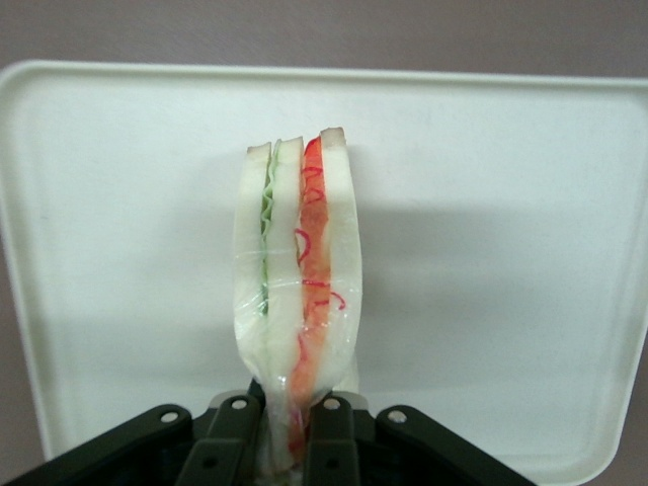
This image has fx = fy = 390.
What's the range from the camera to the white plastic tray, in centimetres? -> Approximately 23.4cm
